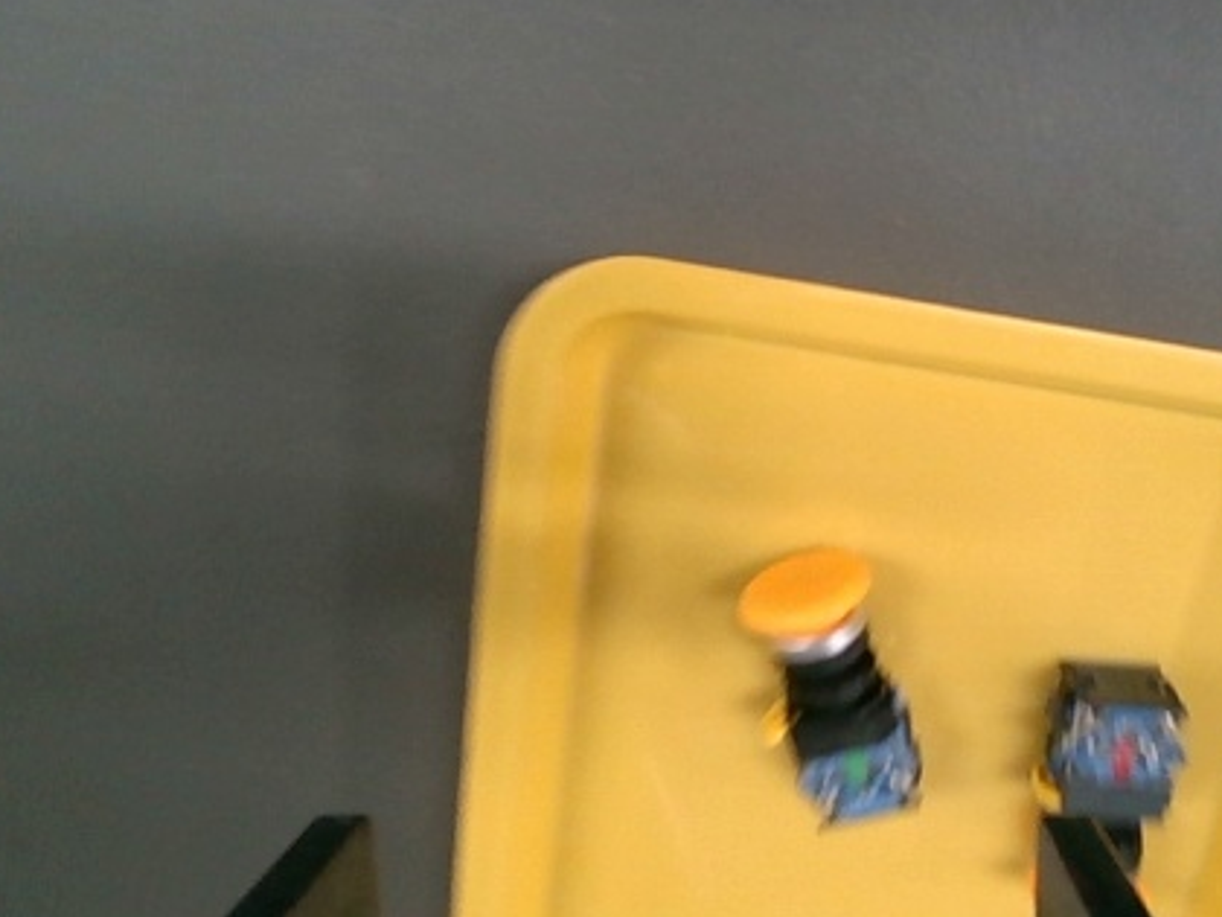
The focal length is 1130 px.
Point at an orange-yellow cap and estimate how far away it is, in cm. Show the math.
Pixel: (804, 592)
Edge pixels: (740, 611), (870, 579)
Apparent size = sqrt((870 - 740)^2 + (611 - 579)^2) = 134 px
True size ≈ 3.9 cm
Distance = focal length * true size / apparent size = 1130 * 3.9 / 134 = 32.9 cm
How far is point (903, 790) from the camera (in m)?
0.340
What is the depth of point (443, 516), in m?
0.349
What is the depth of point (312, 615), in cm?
36.1
